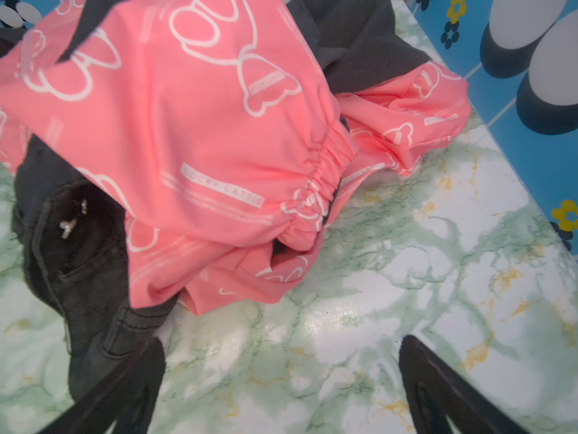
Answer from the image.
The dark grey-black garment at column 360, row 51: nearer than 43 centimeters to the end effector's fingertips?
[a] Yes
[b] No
a
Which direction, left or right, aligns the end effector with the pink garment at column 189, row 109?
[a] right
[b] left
b
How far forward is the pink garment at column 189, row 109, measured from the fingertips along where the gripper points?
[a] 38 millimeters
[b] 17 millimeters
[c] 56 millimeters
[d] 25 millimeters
c
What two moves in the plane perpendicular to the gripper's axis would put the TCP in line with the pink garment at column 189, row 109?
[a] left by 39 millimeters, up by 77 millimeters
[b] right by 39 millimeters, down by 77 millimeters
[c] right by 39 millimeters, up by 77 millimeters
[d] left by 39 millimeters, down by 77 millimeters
a
